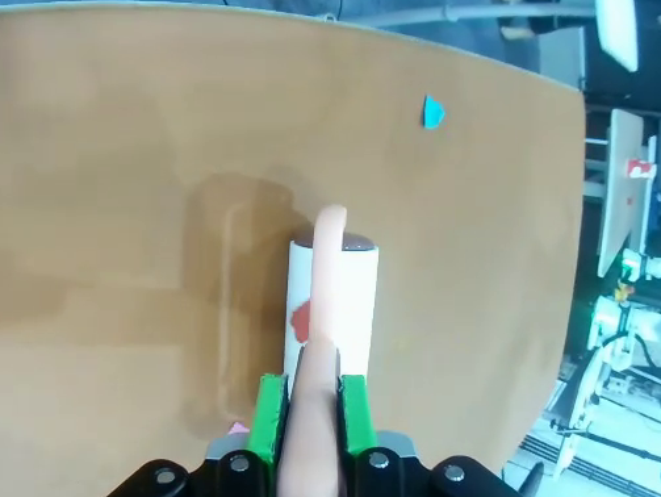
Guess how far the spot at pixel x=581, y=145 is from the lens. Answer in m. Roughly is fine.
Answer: 0.72
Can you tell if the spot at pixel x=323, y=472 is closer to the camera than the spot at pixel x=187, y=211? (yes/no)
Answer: yes
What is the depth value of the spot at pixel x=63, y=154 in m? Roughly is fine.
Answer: 0.15
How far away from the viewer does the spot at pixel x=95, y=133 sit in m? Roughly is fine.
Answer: 0.16
